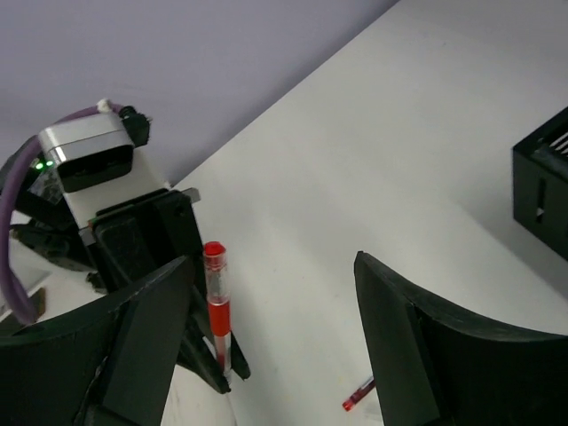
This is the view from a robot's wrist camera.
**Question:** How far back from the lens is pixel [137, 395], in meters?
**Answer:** 0.09 m

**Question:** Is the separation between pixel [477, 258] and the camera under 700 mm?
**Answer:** Yes

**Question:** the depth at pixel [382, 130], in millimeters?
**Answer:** 540 mm

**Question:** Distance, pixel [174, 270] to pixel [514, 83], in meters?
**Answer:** 0.53 m

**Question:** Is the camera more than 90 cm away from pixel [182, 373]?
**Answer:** No

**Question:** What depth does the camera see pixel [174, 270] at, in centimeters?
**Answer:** 12 cm

